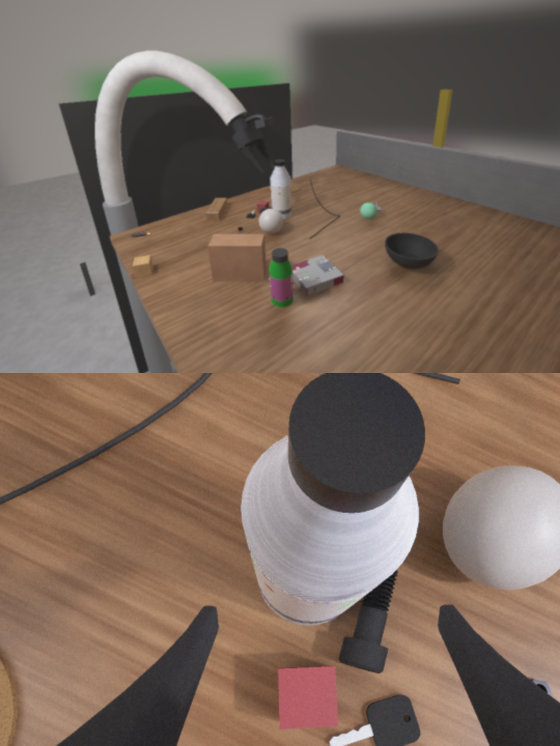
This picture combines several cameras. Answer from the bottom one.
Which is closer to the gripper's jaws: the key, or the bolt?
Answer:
The bolt is the nearer one.
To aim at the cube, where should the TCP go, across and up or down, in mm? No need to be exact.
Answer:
8 mm left and 85 mm down, then it's aligned.
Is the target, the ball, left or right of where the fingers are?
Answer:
Right.
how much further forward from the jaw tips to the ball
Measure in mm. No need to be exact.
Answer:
93 mm forward.
